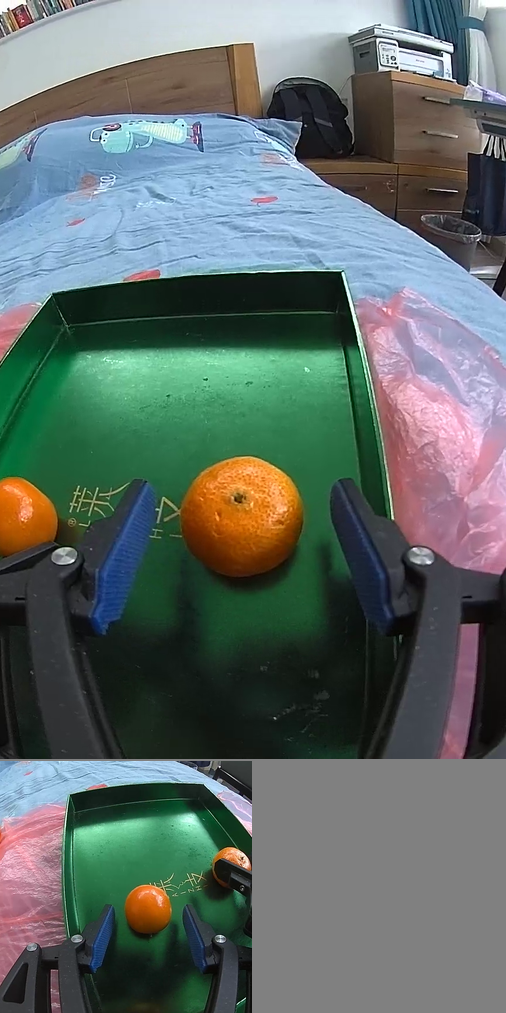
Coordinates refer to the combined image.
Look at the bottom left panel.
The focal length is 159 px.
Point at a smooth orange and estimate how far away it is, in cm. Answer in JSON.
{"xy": [148, 908], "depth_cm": 10.9}
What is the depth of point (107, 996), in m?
0.092
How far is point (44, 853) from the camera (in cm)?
16.1
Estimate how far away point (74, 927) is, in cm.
11.3
